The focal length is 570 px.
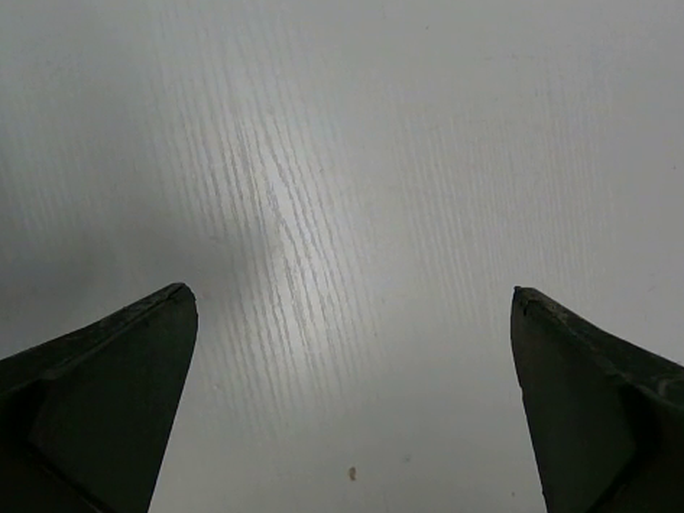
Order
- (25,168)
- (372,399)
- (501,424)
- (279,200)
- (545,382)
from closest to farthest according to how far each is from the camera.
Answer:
(545,382), (25,168), (279,200), (372,399), (501,424)

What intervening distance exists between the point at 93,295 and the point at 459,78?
0.617 ft

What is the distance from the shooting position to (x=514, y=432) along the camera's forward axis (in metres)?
0.306

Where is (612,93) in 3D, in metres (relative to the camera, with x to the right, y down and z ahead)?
(0.151, -0.091, 0.306)

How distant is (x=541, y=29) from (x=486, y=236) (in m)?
0.111

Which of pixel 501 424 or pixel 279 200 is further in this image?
pixel 501 424

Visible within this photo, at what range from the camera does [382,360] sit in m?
0.271

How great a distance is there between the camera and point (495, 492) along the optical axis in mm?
306

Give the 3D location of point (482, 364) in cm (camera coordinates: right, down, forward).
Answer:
(7.3, 5.6, 29.3)

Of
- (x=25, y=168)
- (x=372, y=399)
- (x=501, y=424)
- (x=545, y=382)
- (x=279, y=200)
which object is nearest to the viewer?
(x=545, y=382)

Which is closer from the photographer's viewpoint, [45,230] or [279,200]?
[45,230]

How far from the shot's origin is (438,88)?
265 millimetres

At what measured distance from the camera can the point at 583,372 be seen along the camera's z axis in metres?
0.095

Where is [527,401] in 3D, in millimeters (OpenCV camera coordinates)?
(44, 34, 133)

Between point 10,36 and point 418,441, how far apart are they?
0.244 meters

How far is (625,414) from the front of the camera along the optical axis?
0.078 m

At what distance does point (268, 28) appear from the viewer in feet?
0.766

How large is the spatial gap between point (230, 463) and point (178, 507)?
2.7cm

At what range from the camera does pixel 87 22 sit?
8.26 inches

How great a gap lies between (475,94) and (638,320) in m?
0.174

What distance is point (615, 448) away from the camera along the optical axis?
82 millimetres

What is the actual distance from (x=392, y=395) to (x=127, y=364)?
0.181 meters

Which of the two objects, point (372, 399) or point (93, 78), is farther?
point (372, 399)
